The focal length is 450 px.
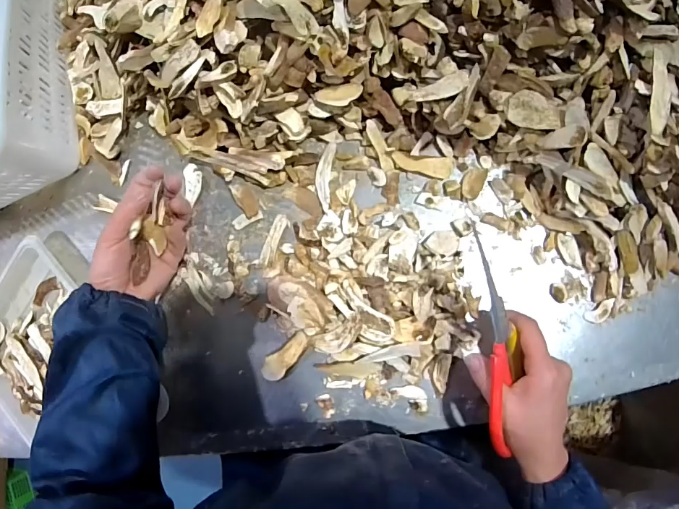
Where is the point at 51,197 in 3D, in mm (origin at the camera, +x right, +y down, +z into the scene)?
(-331, -81, 444)

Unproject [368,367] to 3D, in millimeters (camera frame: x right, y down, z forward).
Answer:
(28, 102, 400)

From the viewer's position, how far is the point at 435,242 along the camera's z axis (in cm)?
39.9

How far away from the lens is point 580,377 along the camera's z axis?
1.276 ft

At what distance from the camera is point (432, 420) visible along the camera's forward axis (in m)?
0.395

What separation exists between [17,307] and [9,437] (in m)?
0.177

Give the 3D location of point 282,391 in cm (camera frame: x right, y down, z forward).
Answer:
(-5.4, 13.1, 41.2)

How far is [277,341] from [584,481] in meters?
0.315

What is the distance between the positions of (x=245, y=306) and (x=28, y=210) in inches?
12.19

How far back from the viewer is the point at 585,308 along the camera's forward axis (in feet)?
1.290

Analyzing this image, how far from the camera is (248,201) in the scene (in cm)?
41.8

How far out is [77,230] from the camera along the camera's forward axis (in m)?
0.439

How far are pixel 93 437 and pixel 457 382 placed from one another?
1.078 feet

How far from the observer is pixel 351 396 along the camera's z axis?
1.321 feet

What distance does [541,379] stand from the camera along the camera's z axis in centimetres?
31.2

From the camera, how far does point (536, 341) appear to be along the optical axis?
32.4 cm
